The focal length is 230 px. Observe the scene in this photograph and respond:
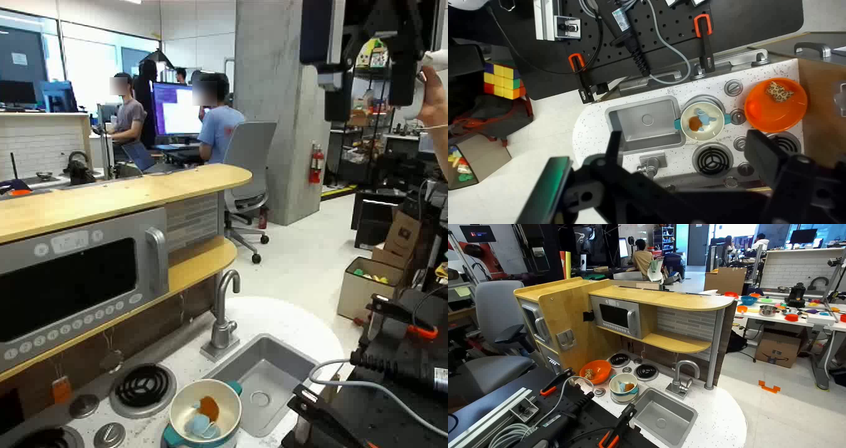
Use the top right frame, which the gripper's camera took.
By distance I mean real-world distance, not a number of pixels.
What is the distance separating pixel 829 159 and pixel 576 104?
4.349 ft

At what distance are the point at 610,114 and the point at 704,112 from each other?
1.055ft

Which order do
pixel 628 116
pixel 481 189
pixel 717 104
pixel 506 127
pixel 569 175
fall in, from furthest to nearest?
pixel 481 189
pixel 506 127
pixel 628 116
pixel 717 104
pixel 569 175

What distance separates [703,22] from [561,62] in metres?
0.328

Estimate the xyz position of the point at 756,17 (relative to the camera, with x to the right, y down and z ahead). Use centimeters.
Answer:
(21.1, -18.2, 43.6)

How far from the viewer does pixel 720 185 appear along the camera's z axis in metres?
0.788

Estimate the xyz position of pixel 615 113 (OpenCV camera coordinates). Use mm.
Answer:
(-112, 4, 822)

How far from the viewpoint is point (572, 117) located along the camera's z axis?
5.104ft

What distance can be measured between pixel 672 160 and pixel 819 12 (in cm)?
108.3

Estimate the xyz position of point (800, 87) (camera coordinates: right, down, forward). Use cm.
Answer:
(40.6, -6.6, 60.2)

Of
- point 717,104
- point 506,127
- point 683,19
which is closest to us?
point 683,19

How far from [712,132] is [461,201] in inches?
93.69

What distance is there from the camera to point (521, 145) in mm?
1707

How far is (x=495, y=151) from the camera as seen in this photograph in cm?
169.0

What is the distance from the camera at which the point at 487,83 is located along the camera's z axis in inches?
55.51

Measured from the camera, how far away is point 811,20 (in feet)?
3.827

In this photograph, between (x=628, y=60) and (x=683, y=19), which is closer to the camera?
(x=683, y=19)

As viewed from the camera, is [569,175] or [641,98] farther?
[641,98]

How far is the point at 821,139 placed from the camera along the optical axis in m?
0.603

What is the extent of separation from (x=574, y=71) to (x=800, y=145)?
688 mm

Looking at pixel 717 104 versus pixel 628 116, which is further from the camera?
pixel 628 116

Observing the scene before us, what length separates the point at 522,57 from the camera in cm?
54.5

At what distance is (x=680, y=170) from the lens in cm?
81.9
